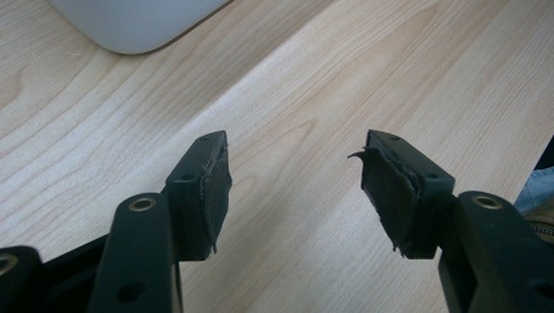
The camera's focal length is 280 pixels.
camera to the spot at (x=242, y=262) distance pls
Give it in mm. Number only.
142

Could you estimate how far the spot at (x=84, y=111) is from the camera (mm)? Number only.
151

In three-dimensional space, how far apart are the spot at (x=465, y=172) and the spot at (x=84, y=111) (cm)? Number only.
22.6

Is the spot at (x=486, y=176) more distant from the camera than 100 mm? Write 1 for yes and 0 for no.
1

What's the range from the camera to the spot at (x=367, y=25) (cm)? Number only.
19.9

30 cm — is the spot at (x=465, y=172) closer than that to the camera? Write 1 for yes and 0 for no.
1

